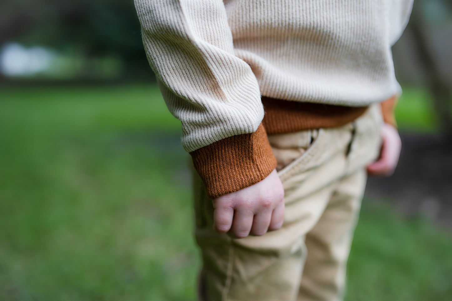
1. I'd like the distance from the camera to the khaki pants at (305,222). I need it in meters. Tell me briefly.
It's roughly 0.546 m from the lens.
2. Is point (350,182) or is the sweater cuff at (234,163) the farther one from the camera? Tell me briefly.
Point (350,182), it's more distant.
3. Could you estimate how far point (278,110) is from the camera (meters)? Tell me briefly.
0.525 m or so.
